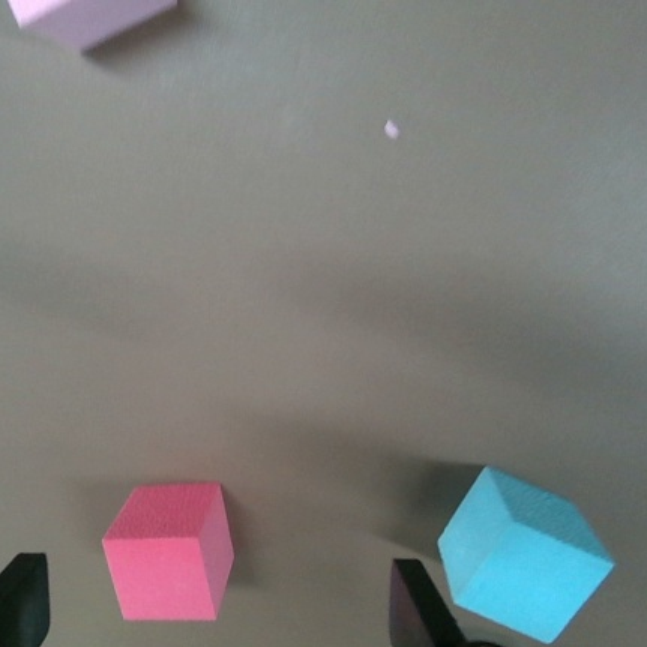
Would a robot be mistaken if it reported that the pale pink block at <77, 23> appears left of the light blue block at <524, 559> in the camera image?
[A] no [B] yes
[A] no
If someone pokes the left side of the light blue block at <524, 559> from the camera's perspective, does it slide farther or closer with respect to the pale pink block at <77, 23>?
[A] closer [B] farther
[B] farther
